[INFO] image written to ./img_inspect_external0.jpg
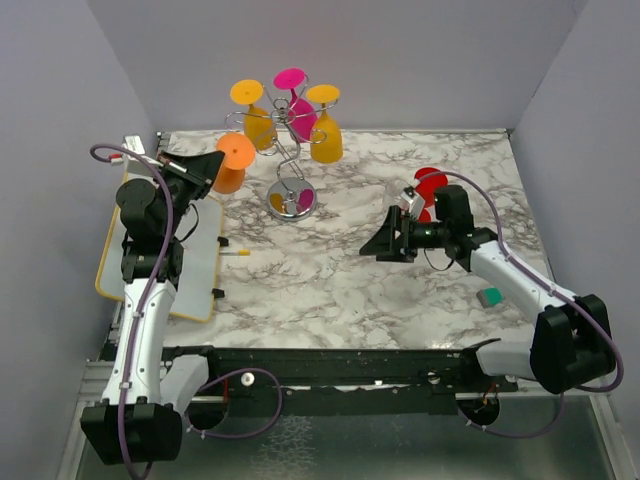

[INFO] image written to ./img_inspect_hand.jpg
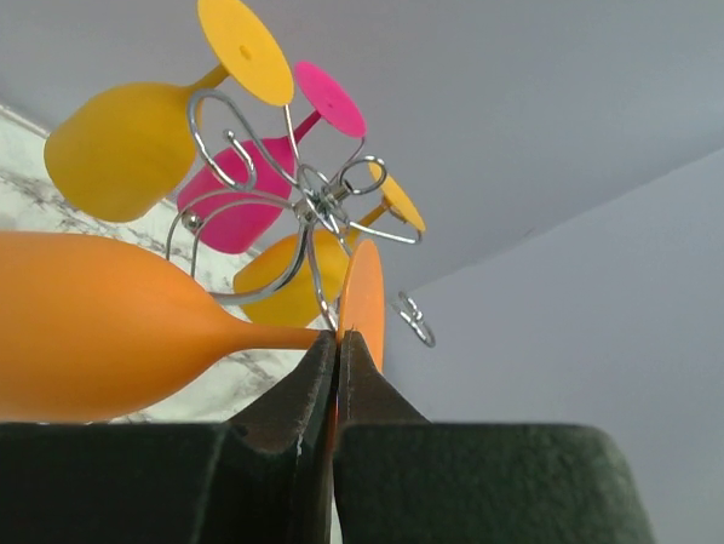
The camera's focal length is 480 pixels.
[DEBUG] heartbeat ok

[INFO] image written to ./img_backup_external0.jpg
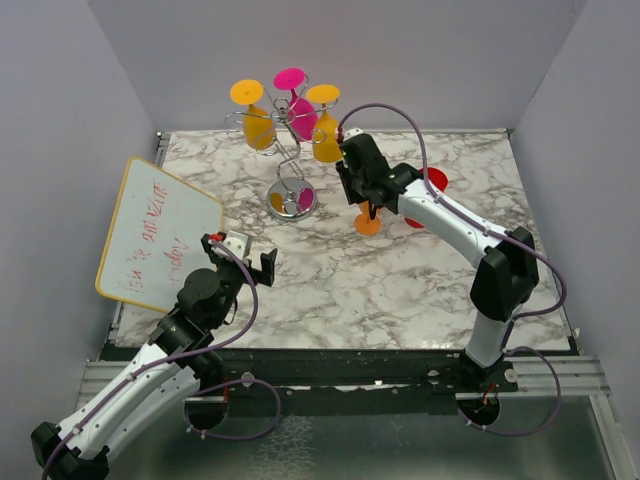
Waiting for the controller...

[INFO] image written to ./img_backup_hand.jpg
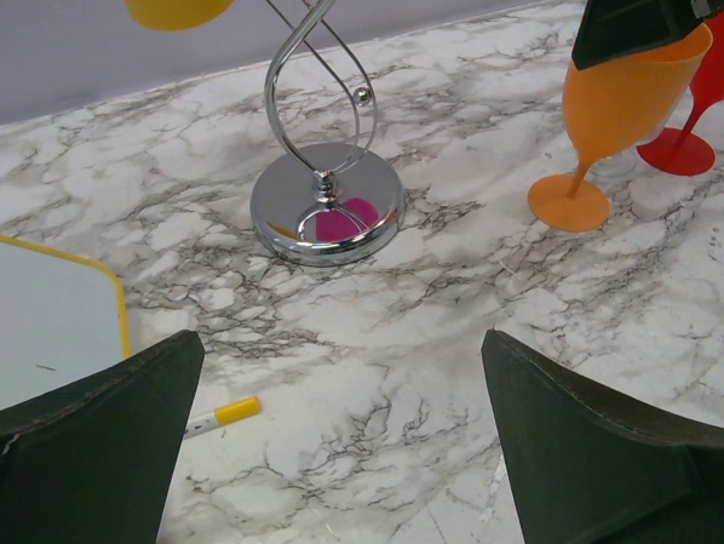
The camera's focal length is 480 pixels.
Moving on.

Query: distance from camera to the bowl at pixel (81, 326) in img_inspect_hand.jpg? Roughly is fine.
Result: 130 mm
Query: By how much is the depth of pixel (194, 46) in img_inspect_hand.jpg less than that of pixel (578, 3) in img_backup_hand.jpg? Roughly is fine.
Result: 181 mm
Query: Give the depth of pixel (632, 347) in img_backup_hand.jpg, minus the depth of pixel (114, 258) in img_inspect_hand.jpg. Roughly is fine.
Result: 218 mm
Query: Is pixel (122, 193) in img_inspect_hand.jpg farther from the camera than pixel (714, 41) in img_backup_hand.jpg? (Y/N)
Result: N
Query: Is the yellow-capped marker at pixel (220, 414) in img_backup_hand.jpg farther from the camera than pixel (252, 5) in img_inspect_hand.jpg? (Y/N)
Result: N
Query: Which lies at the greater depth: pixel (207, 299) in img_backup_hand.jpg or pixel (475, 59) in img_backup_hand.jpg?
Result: pixel (475, 59) in img_backup_hand.jpg
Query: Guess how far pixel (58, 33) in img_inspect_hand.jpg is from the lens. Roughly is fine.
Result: 476 mm
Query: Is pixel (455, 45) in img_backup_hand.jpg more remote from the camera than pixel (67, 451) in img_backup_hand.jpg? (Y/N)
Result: Y
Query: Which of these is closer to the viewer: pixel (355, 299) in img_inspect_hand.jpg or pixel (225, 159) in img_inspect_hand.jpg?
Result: pixel (355, 299) in img_inspect_hand.jpg
